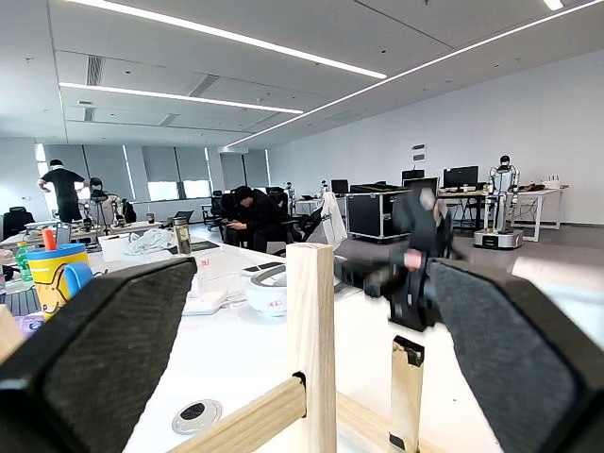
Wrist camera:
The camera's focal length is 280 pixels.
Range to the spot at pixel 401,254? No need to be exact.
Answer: The spot at pixel 401,254 is at a depth of 22 cm.
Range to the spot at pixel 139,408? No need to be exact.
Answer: The spot at pixel 139,408 is at a depth of 7 cm.
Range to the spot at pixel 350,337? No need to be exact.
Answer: The spot at pixel 350,337 is at a depth of 52 cm.
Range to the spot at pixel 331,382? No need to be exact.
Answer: The spot at pixel 331,382 is at a depth of 20 cm.
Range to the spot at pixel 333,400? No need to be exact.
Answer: The spot at pixel 333,400 is at a depth of 20 cm.
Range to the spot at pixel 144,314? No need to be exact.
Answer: The spot at pixel 144,314 is at a depth of 7 cm.
